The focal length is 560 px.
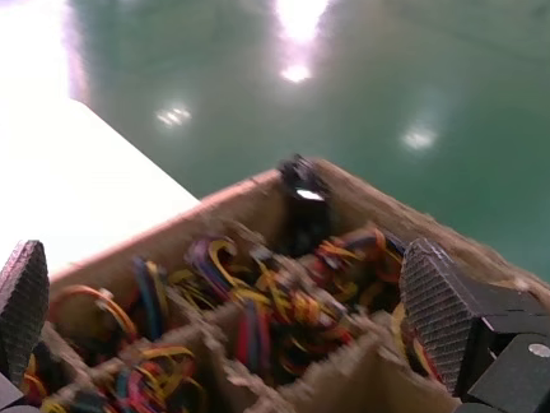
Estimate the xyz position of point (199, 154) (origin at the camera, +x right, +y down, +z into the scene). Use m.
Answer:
(-0.319, -0.212, 2.280)

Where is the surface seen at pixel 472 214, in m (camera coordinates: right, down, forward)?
(0.675, 0.032, 2.064)

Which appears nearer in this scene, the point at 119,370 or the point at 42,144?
the point at 119,370

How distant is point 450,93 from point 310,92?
63.3cm

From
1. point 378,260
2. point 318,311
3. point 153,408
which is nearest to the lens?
point 153,408

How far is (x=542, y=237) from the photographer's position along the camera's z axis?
1.980m

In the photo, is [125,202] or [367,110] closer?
[125,202]

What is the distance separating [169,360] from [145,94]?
2.406m

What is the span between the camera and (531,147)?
238.0 cm

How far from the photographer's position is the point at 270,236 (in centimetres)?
52.6

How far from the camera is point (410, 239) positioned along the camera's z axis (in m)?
0.481

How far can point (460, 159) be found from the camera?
231.6cm

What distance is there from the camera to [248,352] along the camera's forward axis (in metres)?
0.374

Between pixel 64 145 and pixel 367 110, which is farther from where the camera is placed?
pixel 367 110

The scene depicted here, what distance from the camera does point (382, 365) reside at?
398mm

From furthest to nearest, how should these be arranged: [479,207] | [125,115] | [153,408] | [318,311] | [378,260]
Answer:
[125,115] > [479,207] > [378,260] > [318,311] > [153,408]

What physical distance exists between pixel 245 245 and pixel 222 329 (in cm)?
9.4

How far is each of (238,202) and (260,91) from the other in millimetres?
2280

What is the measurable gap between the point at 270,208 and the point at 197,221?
0.259ft

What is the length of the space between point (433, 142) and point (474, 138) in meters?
0.167

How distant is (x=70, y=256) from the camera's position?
2.555 ft

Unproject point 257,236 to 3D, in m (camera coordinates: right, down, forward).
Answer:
(-0.016, 0.025, 0.472)

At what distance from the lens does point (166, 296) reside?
413 mm
